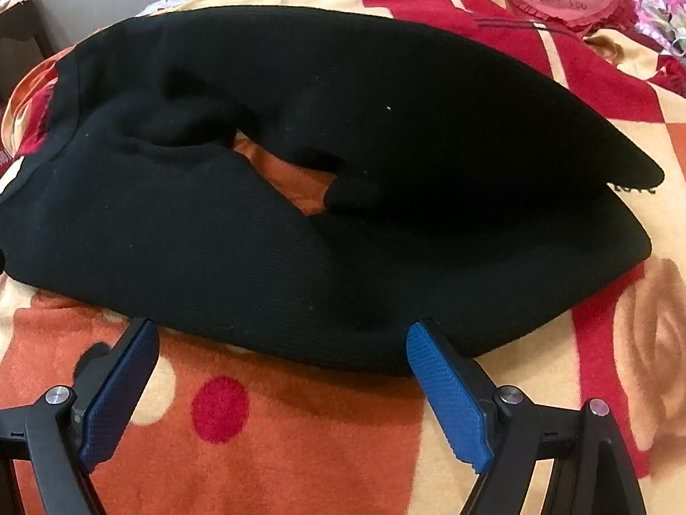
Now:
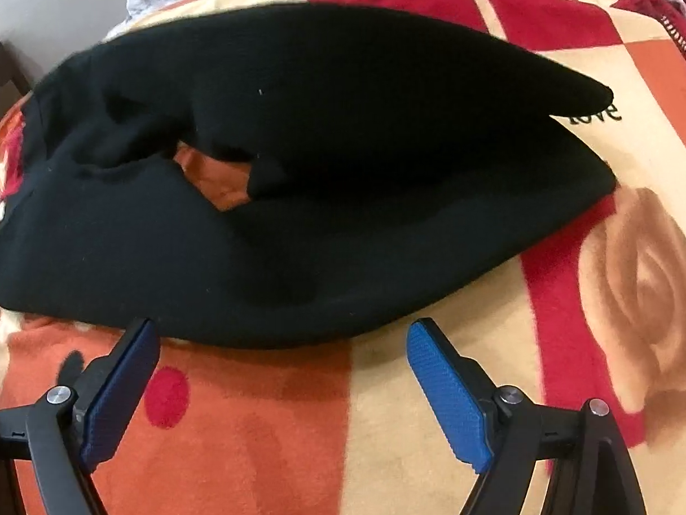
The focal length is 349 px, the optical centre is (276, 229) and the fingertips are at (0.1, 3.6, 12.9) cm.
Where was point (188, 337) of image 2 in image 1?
[253, 347]
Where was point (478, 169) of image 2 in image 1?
[545, 222]
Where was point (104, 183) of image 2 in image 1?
[154, 162]
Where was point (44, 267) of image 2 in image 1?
[73, 243]
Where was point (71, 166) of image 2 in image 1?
[113, 136]
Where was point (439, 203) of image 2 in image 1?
[512, 248]
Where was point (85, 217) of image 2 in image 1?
[131, 196]
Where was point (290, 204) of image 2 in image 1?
[366, 223]
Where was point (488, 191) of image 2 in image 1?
[553, 244]
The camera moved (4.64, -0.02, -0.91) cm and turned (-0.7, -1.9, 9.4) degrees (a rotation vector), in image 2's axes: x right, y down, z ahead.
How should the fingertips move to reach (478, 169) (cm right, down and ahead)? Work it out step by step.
In image 1: (545, 222)
Lens distortion: too large to triangulate
Depth ≈ 15.4 cm
Right of the camera ≈ 10.2 cm
Down from the camera ≈ -3.0 cm
Offset = (right, down, depth) − fingertips = (10.2, -3.0, 15.4) − (0.1, 3.6, 12.9) = (10.1, -6.6, 2.5) cm
Between the fingers? no
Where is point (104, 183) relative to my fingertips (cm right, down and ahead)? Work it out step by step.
In image 1: (154, 162)
Lens distortion: too large to triangulate
Depth ≈ 23.1 cm
Right of the camera ≈ -12.6 cm
Down from the camera ≈ -3.3 cm
Offset = (right, down, depth) − fingertips = (-12.6, -3.3, 23.1) − (0.1, 3.6, 12.9) = (-12.7, -6.9, 10.2) cm
Between the fingers? no
